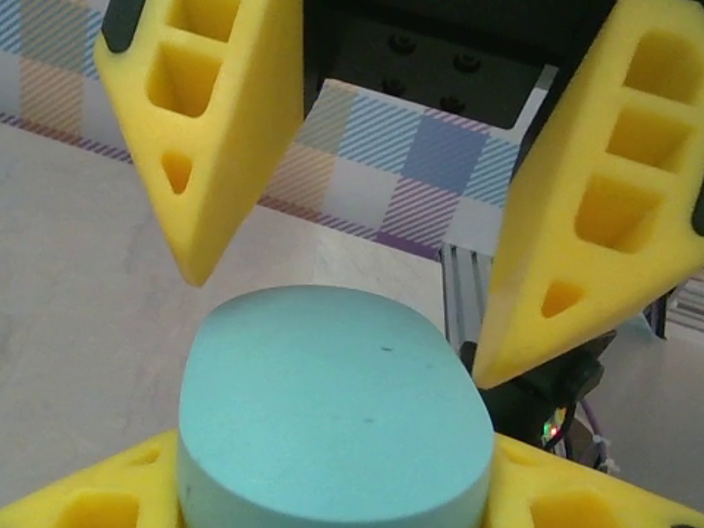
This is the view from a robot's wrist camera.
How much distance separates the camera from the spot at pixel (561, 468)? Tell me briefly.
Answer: 3 inches from the camera.
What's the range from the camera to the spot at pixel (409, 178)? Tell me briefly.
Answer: Around 30 inches.
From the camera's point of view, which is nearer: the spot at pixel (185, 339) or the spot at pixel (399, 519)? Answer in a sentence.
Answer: The spot at pixel (399, 519) is closest.
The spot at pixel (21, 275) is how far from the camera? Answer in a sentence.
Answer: The spot at pixel (21, 275) sits about 20 inches away.
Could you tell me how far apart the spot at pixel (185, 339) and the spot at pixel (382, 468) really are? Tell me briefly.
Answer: Around 19 inches.
